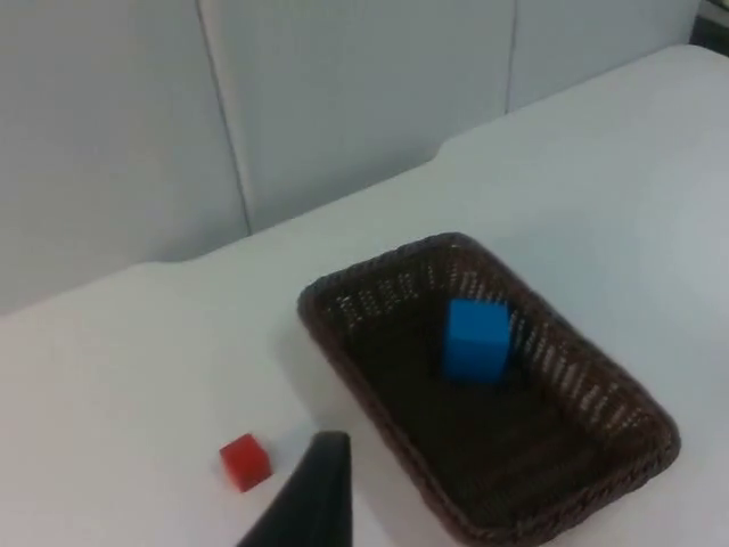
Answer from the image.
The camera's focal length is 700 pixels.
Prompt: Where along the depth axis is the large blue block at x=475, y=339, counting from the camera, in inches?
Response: Roughly 22.9 inches

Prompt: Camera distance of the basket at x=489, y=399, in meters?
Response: Roughly 0.603 meters

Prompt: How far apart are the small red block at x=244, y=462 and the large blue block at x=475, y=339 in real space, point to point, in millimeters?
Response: Roughly 211 millimeters

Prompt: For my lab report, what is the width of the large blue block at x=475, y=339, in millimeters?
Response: Roughly 55 millimeters

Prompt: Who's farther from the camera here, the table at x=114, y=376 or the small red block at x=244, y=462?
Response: The table

